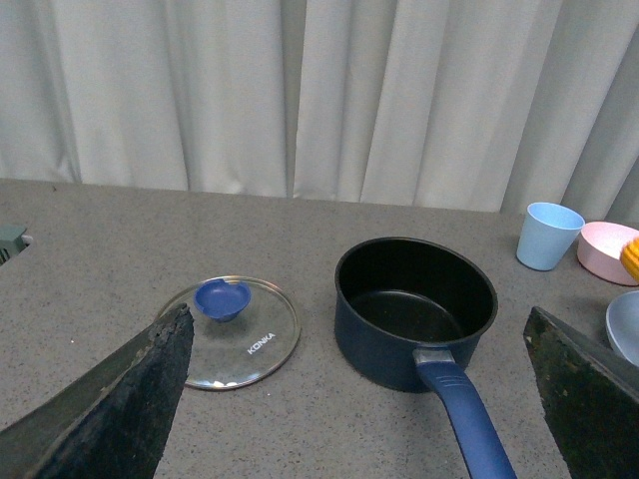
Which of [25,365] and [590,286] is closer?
[25,365]

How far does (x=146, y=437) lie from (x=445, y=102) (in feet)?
2.213

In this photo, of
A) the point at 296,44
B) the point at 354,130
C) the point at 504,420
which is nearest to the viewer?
the point at 504,420

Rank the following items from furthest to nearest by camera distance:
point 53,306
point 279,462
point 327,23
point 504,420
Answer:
point 327,23 → point 53,306 → point 504,420 → point 279,462

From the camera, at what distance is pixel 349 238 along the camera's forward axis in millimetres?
644

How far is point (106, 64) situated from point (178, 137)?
15.0 centimetres

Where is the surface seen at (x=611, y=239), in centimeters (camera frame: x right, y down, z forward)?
(47.0, -1.0, 63.5)

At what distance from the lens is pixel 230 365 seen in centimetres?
41.9

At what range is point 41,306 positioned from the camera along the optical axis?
1.562 ft

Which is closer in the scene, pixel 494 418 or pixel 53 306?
pixel 494 418

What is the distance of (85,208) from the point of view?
0.671 meters

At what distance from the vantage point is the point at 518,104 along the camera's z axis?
2.105 feet

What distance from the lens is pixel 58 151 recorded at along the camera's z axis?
0.728 meters

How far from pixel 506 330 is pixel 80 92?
29.07 inches

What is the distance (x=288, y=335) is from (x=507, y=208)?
1.772 feet

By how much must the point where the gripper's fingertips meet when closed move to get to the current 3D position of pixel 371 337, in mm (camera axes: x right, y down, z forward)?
(40, 68, 277)

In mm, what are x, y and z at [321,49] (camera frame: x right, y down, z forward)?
(4, -290, 583)

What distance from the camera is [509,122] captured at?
658mm

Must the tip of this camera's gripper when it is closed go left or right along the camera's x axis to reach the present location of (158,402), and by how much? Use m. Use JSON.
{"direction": "left", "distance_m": 0.043}

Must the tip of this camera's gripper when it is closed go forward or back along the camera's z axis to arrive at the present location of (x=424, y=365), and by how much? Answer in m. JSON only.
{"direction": "forward", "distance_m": 0.242}

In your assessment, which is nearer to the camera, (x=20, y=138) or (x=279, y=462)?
(x=279, y=462)

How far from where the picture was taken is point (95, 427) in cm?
6.3

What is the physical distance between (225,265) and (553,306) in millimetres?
456

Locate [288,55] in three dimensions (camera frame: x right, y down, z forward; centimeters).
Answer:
(-4.9, -29.8, 61.9)

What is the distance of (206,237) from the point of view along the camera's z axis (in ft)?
2.039

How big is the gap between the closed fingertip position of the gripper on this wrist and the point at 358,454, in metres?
0.301

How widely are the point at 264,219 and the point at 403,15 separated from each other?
369 millimetres
